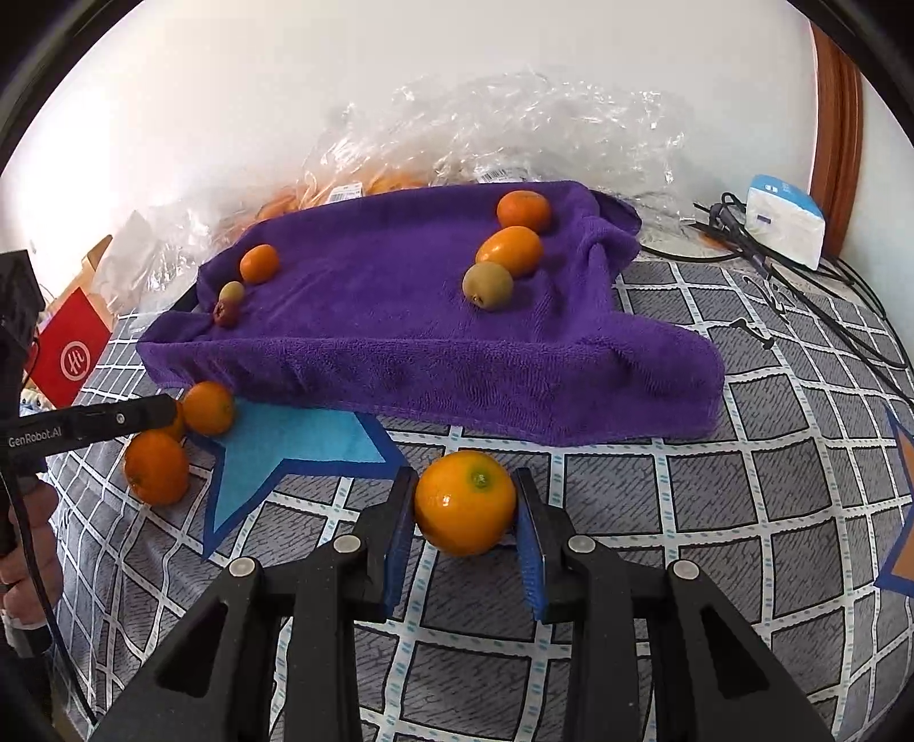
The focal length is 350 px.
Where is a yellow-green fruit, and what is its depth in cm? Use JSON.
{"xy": [486, 282], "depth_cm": 17.7}
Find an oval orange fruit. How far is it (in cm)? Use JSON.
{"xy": [464, 500], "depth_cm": 9.6}
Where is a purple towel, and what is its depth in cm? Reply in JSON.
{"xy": [363, 323], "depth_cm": 20.0}
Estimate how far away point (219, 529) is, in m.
0.126
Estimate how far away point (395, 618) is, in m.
0.099
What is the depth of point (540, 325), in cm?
17.3
